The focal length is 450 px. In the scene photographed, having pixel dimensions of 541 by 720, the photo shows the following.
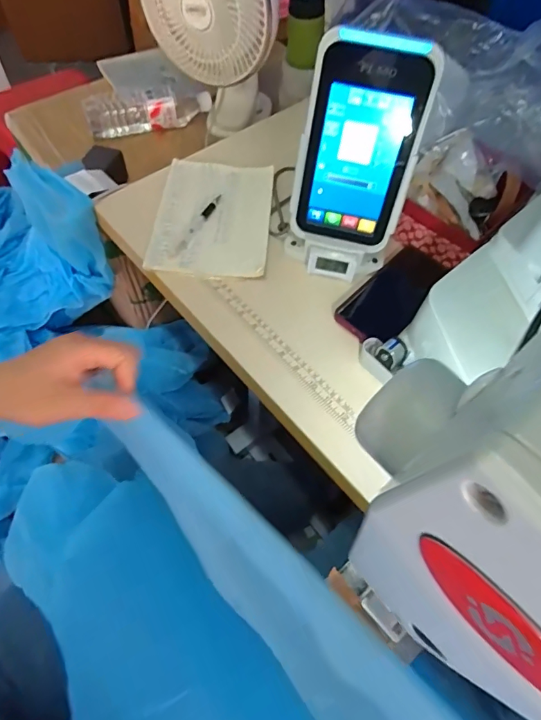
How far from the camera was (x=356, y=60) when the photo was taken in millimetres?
457

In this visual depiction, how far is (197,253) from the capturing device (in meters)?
0.602

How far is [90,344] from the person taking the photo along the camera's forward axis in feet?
1.106

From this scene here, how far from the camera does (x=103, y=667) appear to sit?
14.87 inches

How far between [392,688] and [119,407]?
0.260 m

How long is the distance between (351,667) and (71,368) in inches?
10.85

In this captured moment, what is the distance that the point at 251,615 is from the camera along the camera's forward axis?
0.964ft

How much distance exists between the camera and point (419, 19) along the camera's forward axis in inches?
22.49

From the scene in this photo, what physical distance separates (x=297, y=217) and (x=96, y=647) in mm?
507

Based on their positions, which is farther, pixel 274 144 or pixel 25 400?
pixel 274 144

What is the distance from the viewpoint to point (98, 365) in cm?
34.4

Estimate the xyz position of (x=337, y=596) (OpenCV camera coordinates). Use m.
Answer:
(0.043, 0.154, 0.293)

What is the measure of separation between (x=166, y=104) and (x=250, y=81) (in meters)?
0.161

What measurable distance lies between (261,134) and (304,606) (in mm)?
734

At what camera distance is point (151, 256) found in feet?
1.984

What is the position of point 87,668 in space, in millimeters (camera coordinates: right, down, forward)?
(-154, 261, 380)

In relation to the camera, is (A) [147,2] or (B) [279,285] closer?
(B) [279,285]

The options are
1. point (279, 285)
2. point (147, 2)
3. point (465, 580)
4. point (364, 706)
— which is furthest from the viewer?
point (147, 2)

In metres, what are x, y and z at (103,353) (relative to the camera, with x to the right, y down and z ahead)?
(-0.125, -0.005, 0.338)

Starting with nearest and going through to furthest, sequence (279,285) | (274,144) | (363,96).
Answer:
(363,96), (279,285), (274,144)

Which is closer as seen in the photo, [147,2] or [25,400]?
[25,400]

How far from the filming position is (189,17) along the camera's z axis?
656mm

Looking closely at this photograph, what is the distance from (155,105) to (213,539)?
0.787 m
